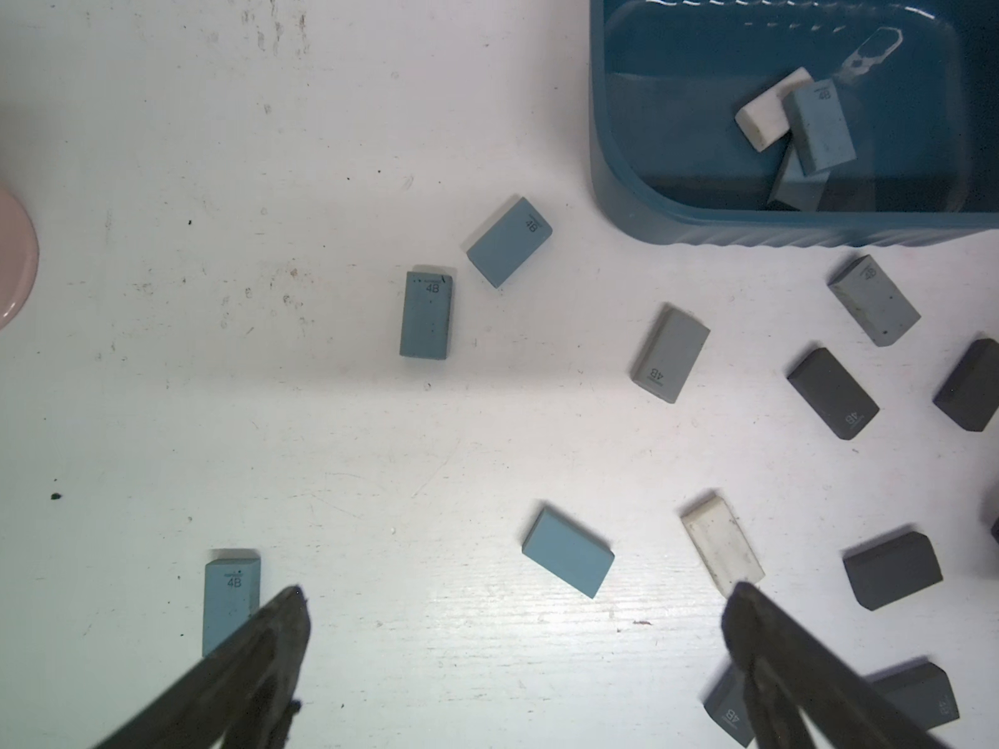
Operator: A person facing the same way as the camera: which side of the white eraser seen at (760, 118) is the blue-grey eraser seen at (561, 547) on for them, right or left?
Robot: Left.
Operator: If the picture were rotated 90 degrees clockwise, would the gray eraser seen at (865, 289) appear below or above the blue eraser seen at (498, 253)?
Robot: Below.
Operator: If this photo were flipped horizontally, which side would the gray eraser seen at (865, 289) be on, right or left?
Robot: Left.
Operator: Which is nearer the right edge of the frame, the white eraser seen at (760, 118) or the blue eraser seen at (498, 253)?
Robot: The white eraser.
